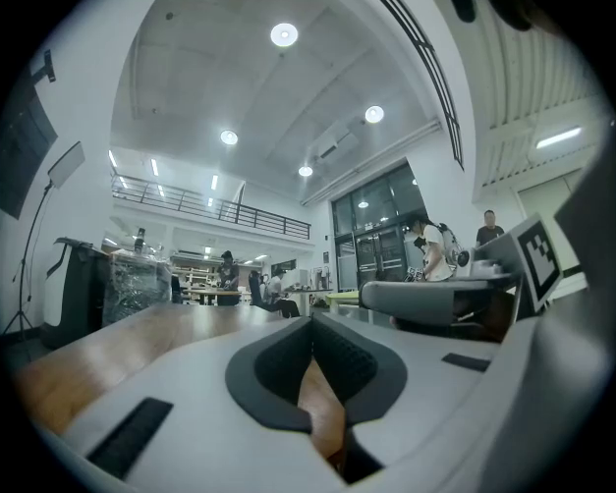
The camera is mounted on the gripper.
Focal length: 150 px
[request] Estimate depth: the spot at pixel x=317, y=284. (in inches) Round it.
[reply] Approximately 220 in.
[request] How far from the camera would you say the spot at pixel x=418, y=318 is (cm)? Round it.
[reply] Approximately 9 cm.
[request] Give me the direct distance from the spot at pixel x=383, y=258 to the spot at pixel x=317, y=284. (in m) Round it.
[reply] Approximately 2.56 m.
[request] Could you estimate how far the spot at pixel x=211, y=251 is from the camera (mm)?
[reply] Approximately 5887 mm.
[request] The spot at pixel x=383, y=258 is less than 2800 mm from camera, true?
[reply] No.
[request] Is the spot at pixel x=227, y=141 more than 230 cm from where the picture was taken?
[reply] Yes.
